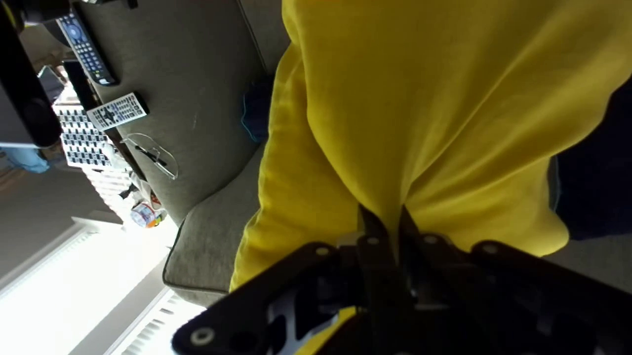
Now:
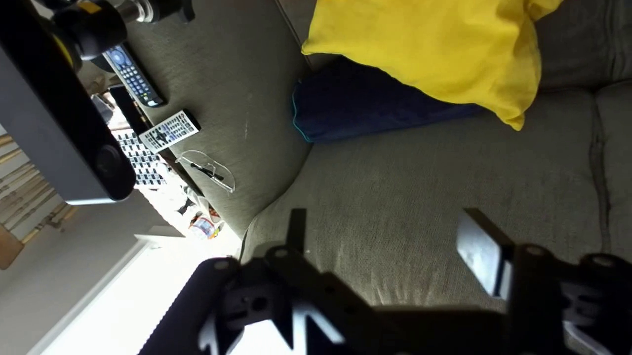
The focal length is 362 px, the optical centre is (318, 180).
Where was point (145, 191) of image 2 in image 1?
[89, 171]
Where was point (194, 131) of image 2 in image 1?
[143, 114]
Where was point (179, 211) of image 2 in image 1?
[121, 195]
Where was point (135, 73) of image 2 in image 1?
[90, 49]
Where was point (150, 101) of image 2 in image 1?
[101, 79]
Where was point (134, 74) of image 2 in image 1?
[88, 51]
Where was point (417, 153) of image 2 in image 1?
hidden
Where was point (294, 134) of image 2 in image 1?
[241, 131]
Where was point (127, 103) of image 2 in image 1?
[79, 79]
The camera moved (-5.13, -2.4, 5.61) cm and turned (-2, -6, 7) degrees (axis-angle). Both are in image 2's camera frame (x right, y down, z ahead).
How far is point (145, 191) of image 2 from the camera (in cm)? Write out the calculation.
In image 1: (89, 171)
Lens distortion: small
Corrected for the turn = (89, 171) rotated by (2, 6, -7) degrees = (139, 183)
Parallax in y = 183 − 191 = -8 px, too small to triangulate
Depth ≈ 122.2 cm
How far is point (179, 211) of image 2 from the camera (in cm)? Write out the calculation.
In image 1: (121, 195)
Lens distortion: small
Corrected for the turn = (121, 195) rotated by (2, 6, -7) degrees = (170, 202)
Parallax in x = 170 − 179 = -9 px, too small to triangulate
Depth ≈ 122.1 cm
